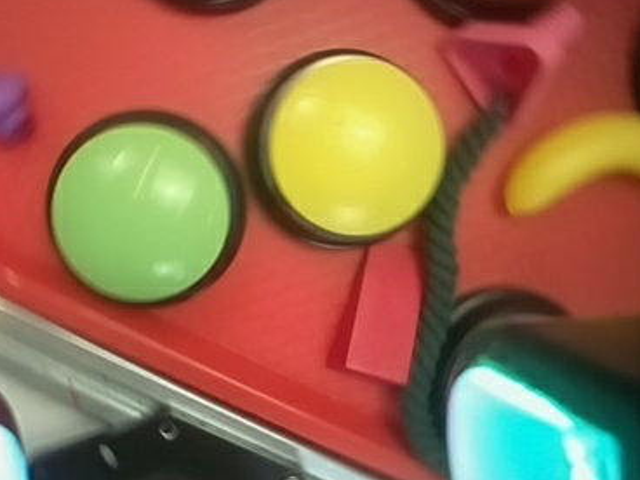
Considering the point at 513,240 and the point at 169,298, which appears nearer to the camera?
the point at 169,298

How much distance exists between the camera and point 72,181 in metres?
0.213

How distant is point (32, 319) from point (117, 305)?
0.123ft

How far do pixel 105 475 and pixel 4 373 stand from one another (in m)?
0.063

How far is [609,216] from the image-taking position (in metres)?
0.291

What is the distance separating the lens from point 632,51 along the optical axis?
0.285m

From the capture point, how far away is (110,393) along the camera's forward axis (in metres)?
0.248

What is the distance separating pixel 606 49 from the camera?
0.282 m

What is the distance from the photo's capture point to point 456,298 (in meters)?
0.278

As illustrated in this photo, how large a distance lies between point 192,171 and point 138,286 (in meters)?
0.051

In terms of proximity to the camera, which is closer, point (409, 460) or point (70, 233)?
point (70, 233)

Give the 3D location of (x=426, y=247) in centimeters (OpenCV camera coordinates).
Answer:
(4.8, 0.3, 26.4)

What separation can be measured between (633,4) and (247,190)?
0.689 feet

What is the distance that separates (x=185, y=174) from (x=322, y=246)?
0.071 metres

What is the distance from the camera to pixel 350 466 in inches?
10.78

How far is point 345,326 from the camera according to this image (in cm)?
26.6

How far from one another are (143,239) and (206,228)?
0.025 m

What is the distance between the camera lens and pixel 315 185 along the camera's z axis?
23.3cm

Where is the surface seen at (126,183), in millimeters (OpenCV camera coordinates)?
(-75, -22, 216)

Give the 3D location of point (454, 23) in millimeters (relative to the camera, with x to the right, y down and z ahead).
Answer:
(63, -99, 266)

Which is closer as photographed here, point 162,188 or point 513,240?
point 162,188
